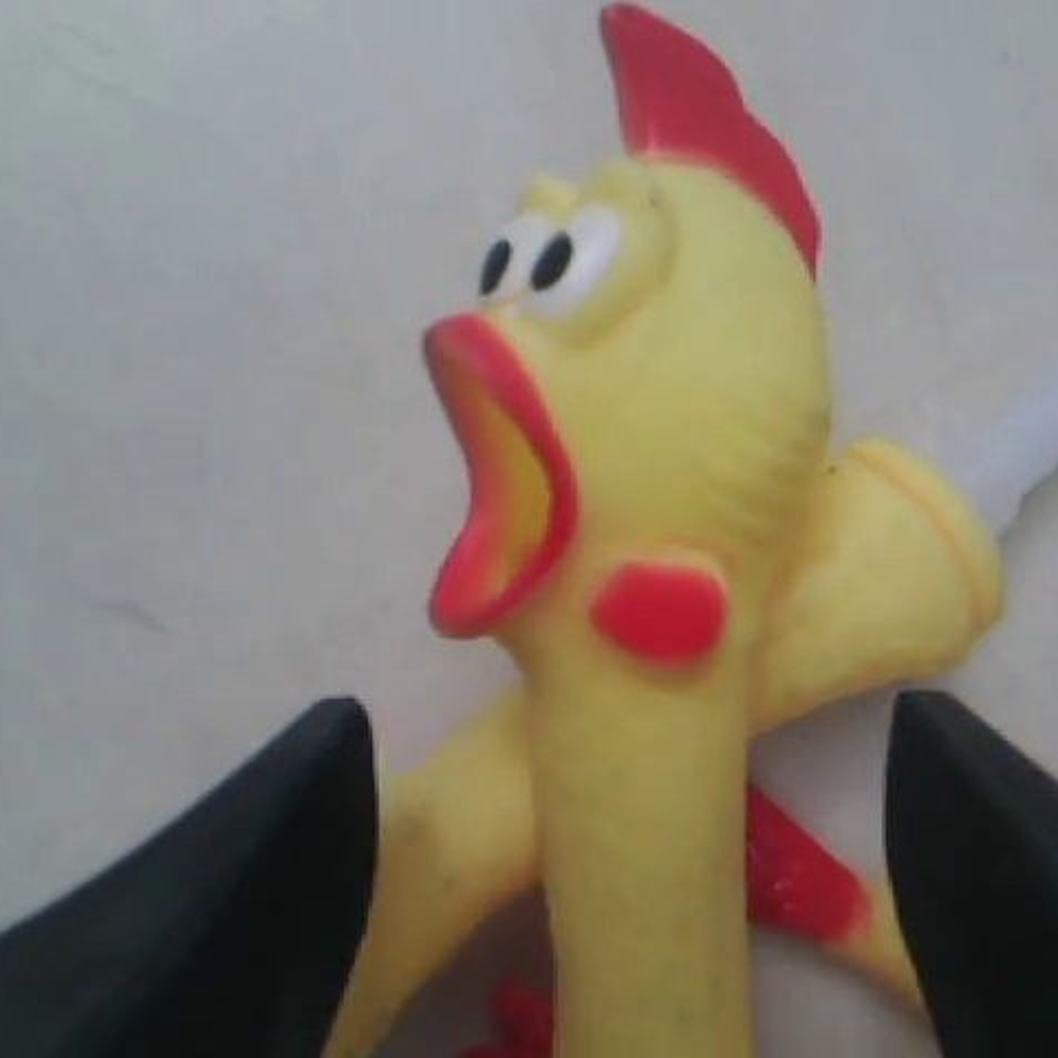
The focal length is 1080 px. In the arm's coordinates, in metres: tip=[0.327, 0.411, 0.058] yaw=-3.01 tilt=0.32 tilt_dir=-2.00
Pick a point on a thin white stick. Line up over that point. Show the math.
Thin white stick: at (1021, 450)
Going straight down, the gripper lands at: (629, 754)
Error right in the image ~ 0.086 m
Error up in the image ~ 0.034 m
Image right, in the arm's axes = (cos(yaw), sin(yaw)) = (cos(-3.01), sin(-3.01)) = (-0.991, -0.131)
Image up, in the arm's axes = (-sin(yaw), cos(yaw)) = (0.131, -0.991)
Move = error right * image right + error up * image up = 0.086 * (-0.991, -0.131) + 0.034 * (0.131, -0.991) = (-0.081, -0.045) m
Goal = tip + move = (0.327, 0.411) + (-0.081, -0.045) = (0.246, 0.366) m
Length of the move = sqrt((-0.081)**2 + (-0.045)**2) = 0.093 m
Already lined up (within 0.02 m)? 0.093 >= 0.02, so no
